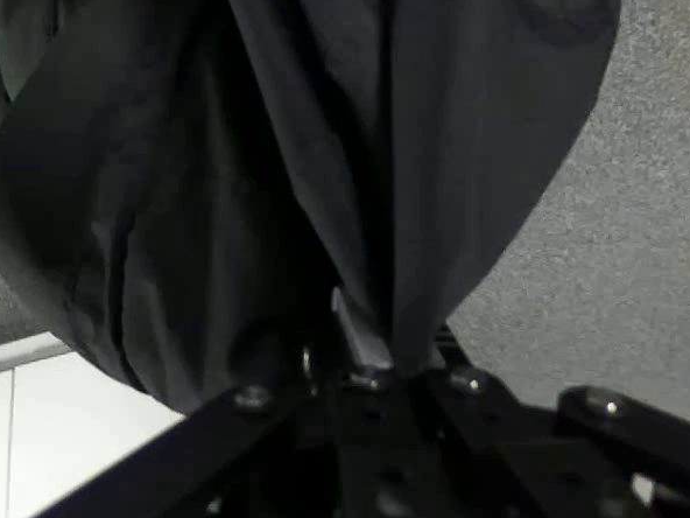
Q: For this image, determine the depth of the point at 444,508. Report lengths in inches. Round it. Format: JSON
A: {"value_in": 4}
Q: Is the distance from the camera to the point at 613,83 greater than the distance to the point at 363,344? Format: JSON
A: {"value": true}
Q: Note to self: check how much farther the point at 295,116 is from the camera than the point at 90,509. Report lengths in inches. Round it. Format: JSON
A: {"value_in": 2}
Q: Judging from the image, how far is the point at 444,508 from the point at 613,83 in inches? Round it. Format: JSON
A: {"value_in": 87}
